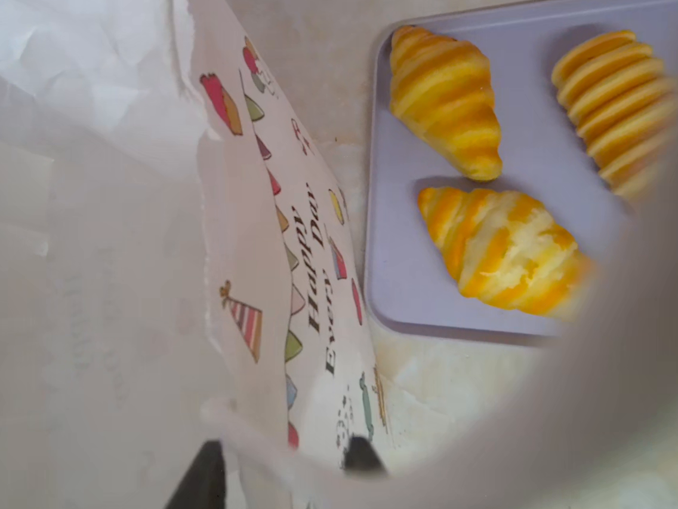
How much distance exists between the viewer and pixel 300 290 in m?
0.152

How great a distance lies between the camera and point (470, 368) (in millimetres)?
333

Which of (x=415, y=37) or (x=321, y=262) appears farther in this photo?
(x=415, y=37)

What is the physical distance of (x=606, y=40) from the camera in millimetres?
322

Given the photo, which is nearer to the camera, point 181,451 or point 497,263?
point 181,451

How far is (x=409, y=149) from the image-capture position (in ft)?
1.216

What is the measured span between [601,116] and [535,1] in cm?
13.3

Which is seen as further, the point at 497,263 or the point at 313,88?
the point at 313,88

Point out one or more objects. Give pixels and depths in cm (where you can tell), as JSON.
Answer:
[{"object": "croissant", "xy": [447, 101], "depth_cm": 33.0}, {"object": "lavender tray", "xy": [391, 275], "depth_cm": 35.3}, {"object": "paper bag", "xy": [74, 250]}]

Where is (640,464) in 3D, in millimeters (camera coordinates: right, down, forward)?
(194, 128, 305)

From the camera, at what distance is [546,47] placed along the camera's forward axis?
364mm

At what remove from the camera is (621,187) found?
1.045 ft

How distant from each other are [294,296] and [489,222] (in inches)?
8.01

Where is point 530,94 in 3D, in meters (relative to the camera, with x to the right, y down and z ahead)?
(0.158, -0.127, 0.360)

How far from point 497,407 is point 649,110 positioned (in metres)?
0.220

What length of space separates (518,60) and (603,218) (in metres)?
0.143

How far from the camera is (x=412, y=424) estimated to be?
1.088ft

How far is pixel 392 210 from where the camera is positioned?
36.3 centimetres
